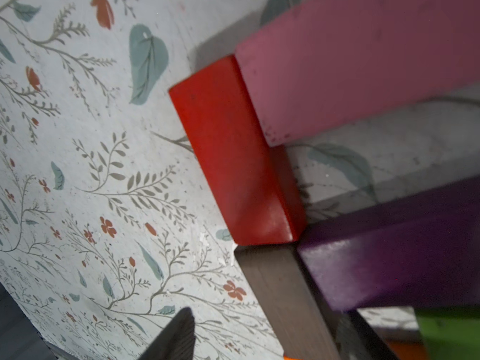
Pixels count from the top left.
How much left-right adjustment before the fingers are lined up with the red block at x=246, y=168?
=> left 9 mm
Tell me the sideways offset of the purple block at x=435, y=248 relative to the end effector.
=> right 45 mm
How far forward is the red block at x=246, y=168, measured from the fingertips along where the gripper points?
=> 12 mm
how to center the jaws on the pink block at x=386, y=41? left or right, up or down, how much
=> right 24 mm, then up 91 mm
The purple block at x=435, y=248 — depth?
=> 66 mm
